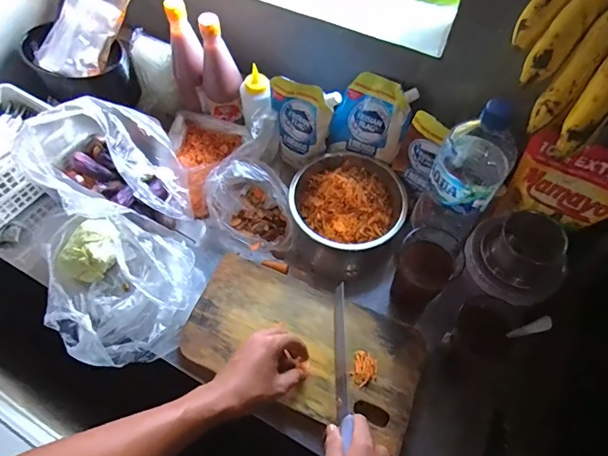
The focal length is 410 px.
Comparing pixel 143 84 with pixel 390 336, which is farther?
pixel 143 84

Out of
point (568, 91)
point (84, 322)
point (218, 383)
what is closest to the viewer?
point (568, 91)

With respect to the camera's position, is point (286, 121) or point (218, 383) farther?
point (286, 121)

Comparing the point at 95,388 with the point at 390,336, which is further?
the point at 95,388

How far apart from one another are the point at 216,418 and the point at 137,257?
1.029 ft

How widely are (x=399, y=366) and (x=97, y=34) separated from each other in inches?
29.88

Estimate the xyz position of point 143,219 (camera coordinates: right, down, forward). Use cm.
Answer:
(-25.9, -1.3, 66.9)

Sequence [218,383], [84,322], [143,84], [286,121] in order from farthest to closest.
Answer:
[143,84] > [286,121] > [84,322] > [218,383]

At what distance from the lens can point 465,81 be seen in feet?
2.001

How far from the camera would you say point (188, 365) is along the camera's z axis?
0.643 meters

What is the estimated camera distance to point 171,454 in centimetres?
42.7

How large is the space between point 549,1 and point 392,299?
43.3cm

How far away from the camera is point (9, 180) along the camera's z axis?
0.676 m

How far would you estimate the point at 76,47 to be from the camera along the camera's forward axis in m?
0.733

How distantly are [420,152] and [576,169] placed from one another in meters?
0.213

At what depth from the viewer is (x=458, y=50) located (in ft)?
1.926

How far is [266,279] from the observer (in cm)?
66.6

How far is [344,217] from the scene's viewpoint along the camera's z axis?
67.1 centimetres

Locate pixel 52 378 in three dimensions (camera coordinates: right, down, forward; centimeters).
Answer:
(-65.2, 39.0, 107.5)

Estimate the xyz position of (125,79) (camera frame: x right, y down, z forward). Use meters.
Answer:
(-0.335, -0.279, 0.779)

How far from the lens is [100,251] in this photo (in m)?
0.621

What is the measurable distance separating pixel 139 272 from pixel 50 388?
0.635 m

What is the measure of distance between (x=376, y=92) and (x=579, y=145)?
35.0 centimetres
